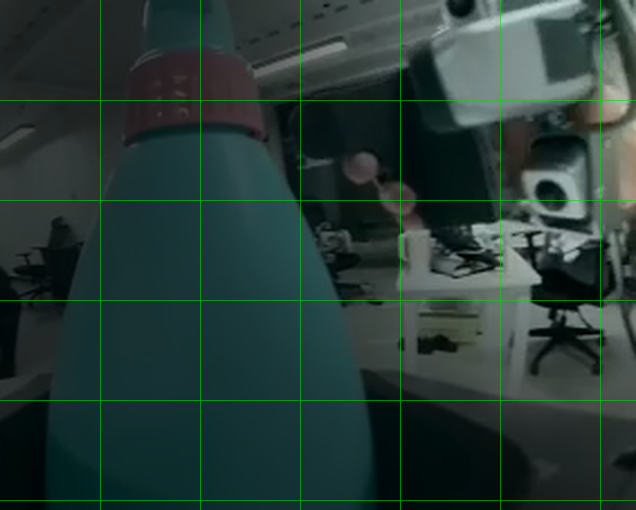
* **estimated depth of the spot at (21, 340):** 2.31 m
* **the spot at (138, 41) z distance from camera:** 2.46 m
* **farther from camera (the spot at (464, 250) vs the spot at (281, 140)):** The spot at (281, 140)
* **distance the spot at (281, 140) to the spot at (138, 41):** 3.16 m
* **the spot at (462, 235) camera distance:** 1.58 m
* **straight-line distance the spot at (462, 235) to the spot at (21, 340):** 3.48 m
